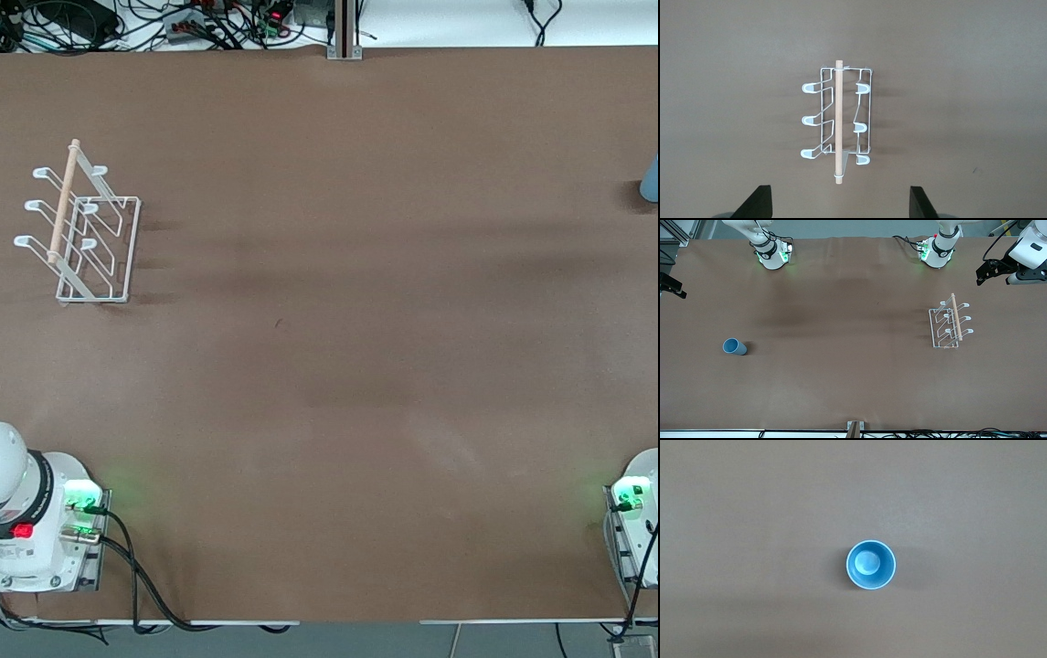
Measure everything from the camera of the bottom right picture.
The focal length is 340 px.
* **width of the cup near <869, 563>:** 3.5in
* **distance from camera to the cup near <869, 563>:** 24.3in
